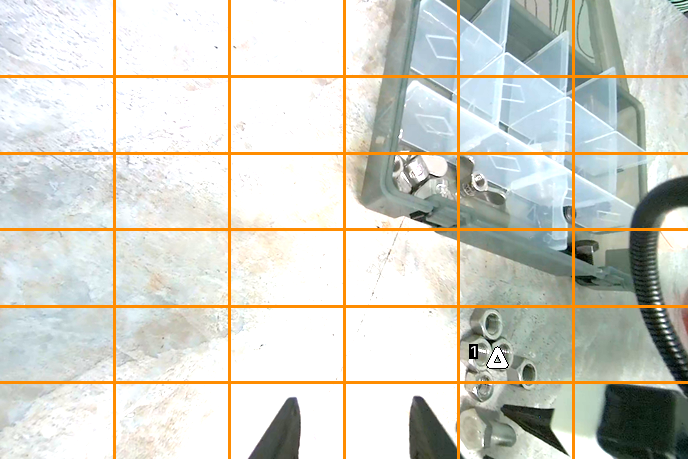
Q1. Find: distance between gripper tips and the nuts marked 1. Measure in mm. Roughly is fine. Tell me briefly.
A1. Around 204 millimeters to the nuts marked 1.

